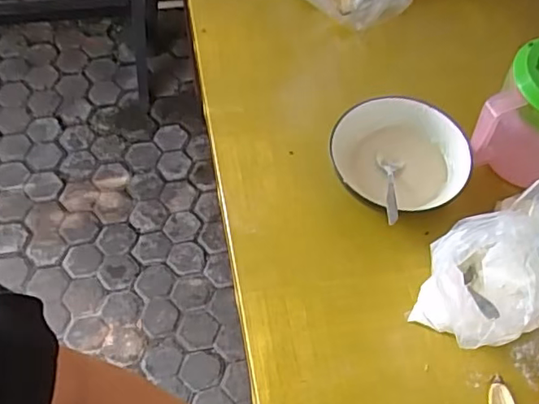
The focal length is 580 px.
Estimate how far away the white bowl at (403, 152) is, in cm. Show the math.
Endpoints: (330, 154), (471, 154)
Physical size ≈ 17.7 cm
Apparent size = 471 - 330 = 141 px
Distance from the camera = focal length · physical size / apparent size = 580 · 17.7 / 141 = 72.8 cm
